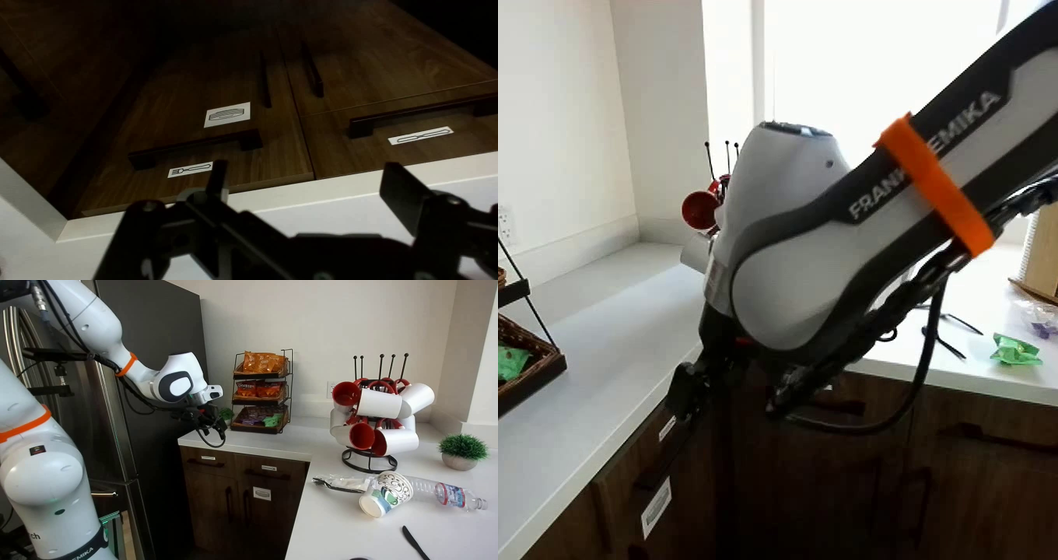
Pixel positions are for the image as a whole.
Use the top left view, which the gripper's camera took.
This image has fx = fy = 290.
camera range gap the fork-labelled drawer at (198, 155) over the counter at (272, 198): 3.7 in
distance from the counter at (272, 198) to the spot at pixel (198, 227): 10.8 in
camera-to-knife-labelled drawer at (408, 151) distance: 15.5 in
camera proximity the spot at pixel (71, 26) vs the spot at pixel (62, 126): The spot at pixel (62, 126)
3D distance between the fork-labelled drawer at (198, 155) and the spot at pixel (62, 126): 9.1 in
